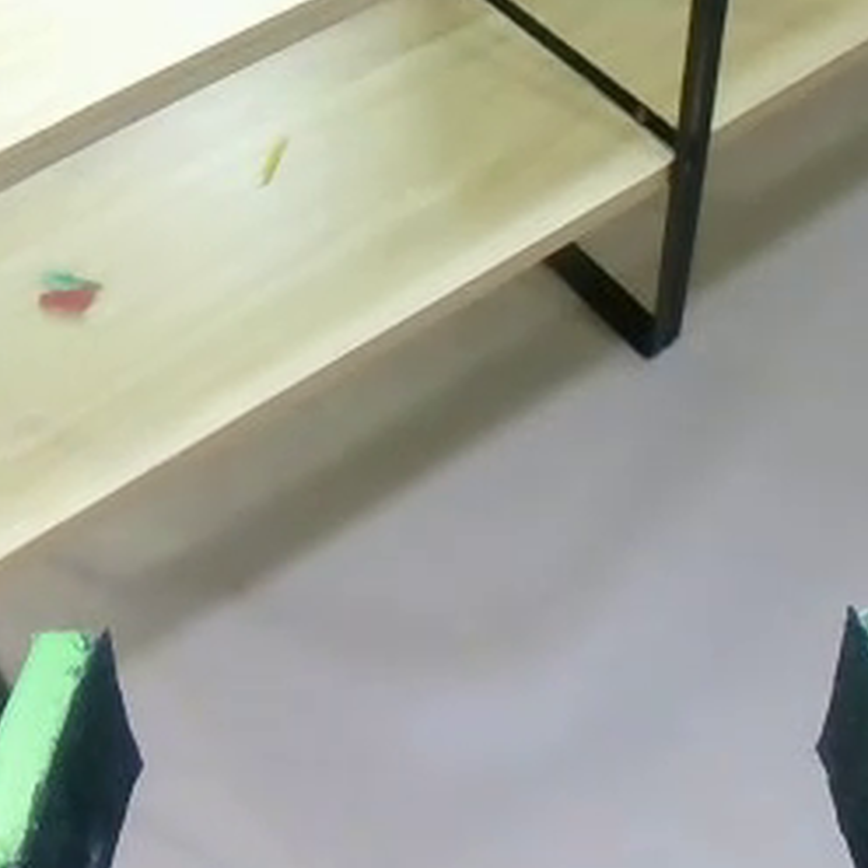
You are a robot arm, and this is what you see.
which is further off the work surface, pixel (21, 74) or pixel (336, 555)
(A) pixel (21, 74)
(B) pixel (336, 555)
A
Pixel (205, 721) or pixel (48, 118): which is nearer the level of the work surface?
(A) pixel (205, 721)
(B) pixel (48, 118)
A
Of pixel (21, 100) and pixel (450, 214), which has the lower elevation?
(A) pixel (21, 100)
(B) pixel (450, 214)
B
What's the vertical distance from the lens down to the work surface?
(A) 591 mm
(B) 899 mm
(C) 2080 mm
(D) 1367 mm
A
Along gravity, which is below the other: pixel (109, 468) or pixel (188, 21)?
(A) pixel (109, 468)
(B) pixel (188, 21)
A
